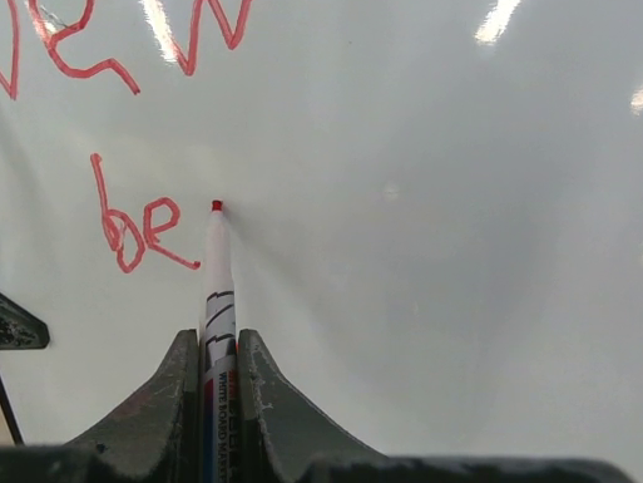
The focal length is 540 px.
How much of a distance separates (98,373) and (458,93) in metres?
0.183

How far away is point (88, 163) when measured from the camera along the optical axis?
0.175 metres

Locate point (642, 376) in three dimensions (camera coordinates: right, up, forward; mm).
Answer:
(109, -47, 201)

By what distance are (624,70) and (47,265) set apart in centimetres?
19.6

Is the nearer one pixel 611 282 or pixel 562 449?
pixel 611 282

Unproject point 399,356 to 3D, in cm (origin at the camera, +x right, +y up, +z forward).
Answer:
(2.8, -4.3, 20.6)

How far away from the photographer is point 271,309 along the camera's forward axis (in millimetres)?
199

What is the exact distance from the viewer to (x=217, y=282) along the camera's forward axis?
14.8 cm

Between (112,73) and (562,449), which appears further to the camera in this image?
(562,449)

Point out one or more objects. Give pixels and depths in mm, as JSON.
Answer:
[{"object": "red marker", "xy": [218, 290], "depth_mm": 145}]

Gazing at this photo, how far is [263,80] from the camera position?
0.156 m

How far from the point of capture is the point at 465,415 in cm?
22.0

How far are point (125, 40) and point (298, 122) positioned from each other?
5.6 centimetres

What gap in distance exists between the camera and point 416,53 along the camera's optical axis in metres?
0.149

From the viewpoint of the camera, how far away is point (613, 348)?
195mm

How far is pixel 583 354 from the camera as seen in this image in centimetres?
19.8

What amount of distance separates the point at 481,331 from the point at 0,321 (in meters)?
0.190

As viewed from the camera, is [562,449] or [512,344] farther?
[562,449]
